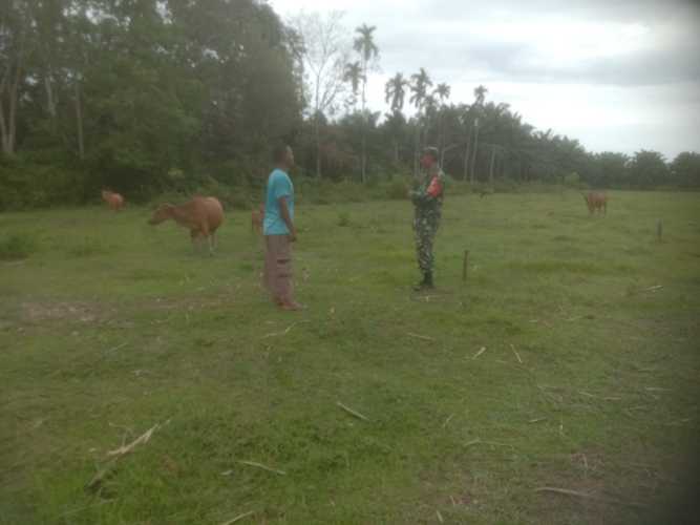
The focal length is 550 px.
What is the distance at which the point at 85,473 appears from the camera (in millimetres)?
2920

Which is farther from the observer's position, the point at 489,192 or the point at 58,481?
the point at 489,192

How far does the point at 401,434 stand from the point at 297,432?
633 millimetres

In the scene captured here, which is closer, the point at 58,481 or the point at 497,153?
the point at 58,481

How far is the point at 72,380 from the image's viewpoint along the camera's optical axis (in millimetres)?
4113

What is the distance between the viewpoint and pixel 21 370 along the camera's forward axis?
4.30 meters

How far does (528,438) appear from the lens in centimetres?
332

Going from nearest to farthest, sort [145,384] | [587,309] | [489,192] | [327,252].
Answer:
[145,384]
[587,309]
[327,252]
[489,192]

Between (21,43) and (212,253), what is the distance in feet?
56.3

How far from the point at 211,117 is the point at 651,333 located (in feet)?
79.4

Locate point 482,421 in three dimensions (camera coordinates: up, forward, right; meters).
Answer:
(-1.01, 3.51, 0.84)

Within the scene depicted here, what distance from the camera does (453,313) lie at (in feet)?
19.3

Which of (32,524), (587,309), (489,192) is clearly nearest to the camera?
(32,524)

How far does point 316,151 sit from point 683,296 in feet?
92.1

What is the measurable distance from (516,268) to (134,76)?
1627 centimetres

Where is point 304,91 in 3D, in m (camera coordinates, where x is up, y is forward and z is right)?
(9.83, 31.73, -2.60)

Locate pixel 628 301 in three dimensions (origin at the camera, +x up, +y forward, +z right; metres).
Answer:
(-0.46, 6.50, 3.28)

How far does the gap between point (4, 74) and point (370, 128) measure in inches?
920

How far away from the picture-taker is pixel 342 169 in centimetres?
3450

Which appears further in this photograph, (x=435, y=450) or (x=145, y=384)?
(x=145, y=384)

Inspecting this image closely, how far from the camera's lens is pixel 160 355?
15.2 ft

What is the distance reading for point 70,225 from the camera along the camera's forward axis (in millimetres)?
14977

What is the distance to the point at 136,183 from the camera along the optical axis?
21922 millimetres
